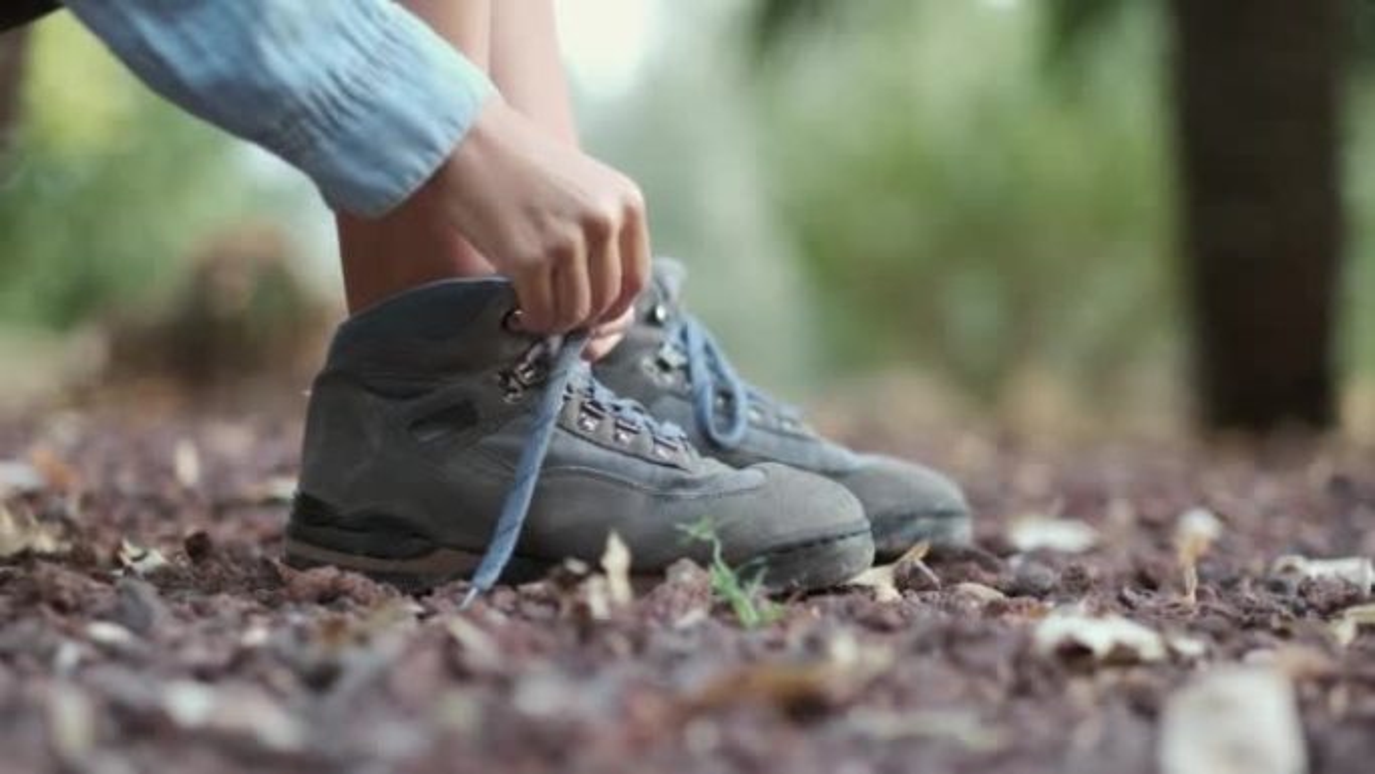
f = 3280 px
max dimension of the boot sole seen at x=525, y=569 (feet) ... 0.9
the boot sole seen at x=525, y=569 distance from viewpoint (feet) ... 5.1
